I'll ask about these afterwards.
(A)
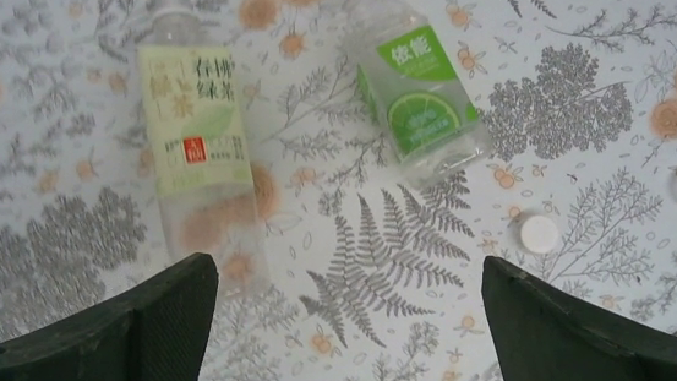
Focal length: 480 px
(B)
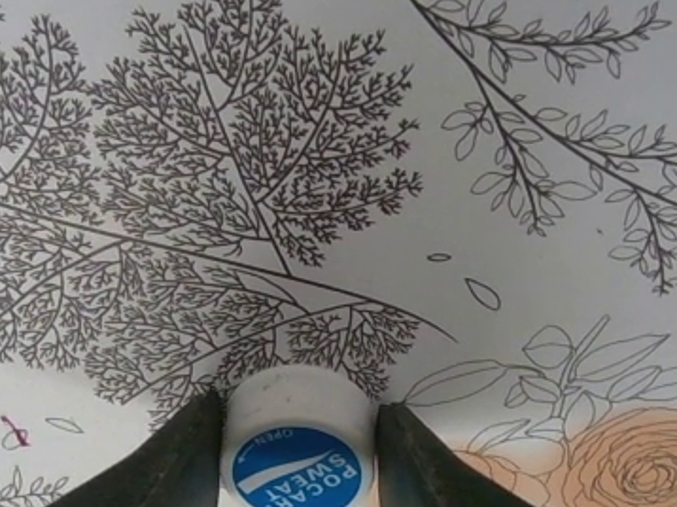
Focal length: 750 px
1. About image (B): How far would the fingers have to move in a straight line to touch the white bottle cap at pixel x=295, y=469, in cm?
1.4
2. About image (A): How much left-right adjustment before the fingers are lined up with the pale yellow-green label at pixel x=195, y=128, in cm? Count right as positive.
-9.6
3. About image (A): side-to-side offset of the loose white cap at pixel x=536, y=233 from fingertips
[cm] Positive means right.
+13.8
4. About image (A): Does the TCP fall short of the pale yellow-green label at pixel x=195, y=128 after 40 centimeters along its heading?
Nope
